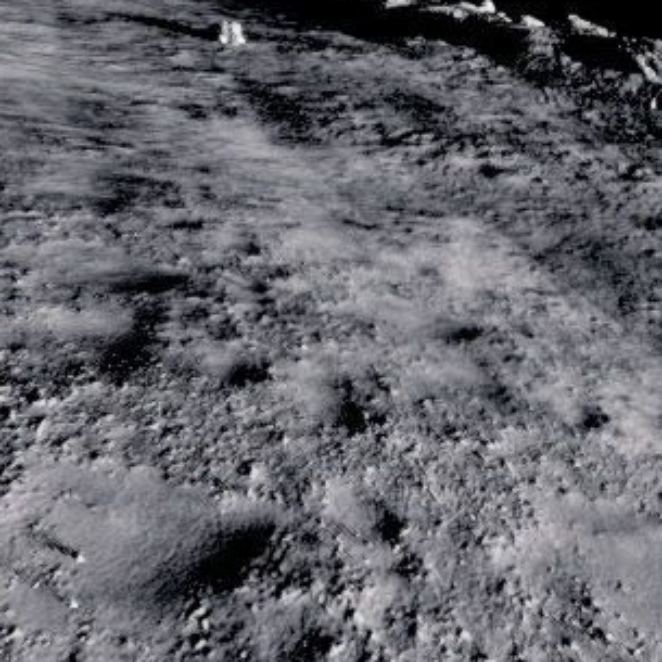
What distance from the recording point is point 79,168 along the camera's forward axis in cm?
1076

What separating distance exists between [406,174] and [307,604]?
15339 millimetres

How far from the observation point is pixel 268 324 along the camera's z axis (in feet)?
25.6

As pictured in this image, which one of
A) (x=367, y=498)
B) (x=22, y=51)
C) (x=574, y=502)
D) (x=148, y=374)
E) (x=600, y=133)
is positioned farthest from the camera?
(x=600, y=133)

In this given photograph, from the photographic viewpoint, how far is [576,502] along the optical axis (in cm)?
649

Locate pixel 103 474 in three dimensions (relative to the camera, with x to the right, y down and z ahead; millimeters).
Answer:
(-1592, 989, 4692)

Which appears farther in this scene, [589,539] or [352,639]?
[589,539]

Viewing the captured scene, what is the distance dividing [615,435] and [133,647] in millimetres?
5970

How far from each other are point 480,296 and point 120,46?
2134 cm

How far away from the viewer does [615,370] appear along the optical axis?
10.3 meters

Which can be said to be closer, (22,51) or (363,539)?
(363,539)

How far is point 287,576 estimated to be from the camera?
14.8ft

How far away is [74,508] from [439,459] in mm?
3269

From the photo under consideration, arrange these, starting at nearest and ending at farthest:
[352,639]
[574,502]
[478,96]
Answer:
[352,639] < [574,502] < [478,96]

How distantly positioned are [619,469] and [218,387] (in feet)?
13.2

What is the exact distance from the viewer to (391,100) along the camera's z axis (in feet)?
90.6

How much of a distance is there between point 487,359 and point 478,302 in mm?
2368

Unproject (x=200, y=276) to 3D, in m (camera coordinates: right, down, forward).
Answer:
(-1.63, -0.68, 8.37)

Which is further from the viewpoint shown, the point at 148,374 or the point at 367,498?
the point at 148,374

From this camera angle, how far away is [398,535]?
5249 mm

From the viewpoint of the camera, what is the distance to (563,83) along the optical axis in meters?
41.1

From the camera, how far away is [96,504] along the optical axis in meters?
4.43

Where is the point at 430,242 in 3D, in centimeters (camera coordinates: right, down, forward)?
(181, -171, 1344)
